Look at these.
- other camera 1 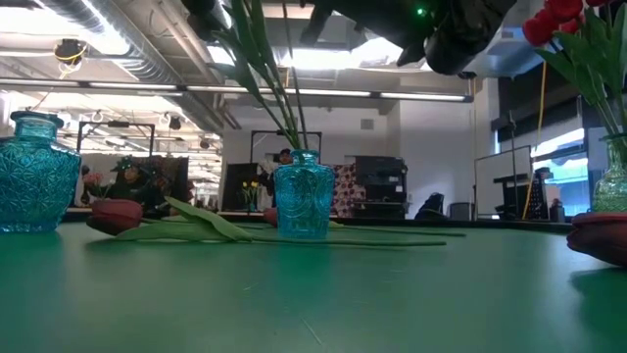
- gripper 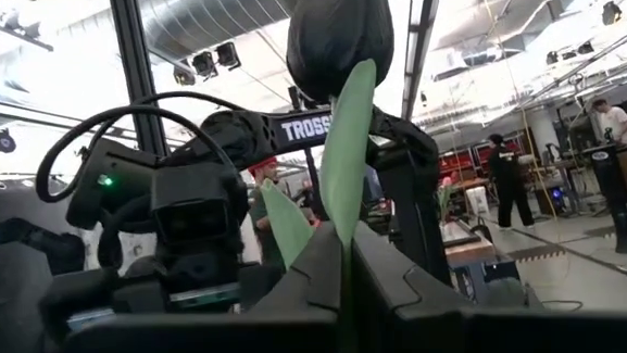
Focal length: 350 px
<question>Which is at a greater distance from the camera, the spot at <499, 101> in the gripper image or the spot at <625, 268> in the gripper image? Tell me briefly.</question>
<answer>The spot at <499, 101> in the gripper image sits farther back.</answer>
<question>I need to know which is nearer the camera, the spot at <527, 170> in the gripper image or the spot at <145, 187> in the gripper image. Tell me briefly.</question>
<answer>the spot at <145, 187> in the gripper image</answer>
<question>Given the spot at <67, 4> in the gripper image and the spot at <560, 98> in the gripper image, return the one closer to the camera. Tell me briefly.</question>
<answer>The spot at <67, 4> in the gripper image.</answer>
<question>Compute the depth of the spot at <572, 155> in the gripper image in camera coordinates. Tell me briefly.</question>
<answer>5.0 metres.</answer>
